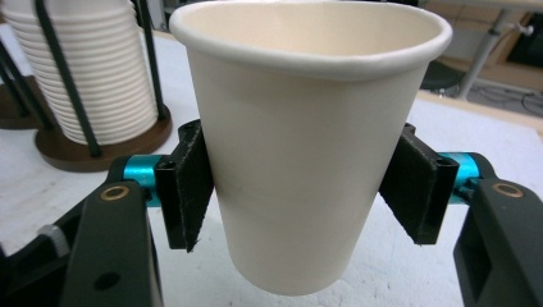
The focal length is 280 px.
The image puts point (530, 174) at a depth of 235 millimeters.
In this image, the depth of point (282, 256) is roughly 87 millimeters.
Between point (202, 248) and point (506, 125), the one that lies farther from the camera is point (506, 125).
The camera is separated from point (258, 196) by 73 millimeters.
The camera is separated from point (206, 99) by 66 millimeters.
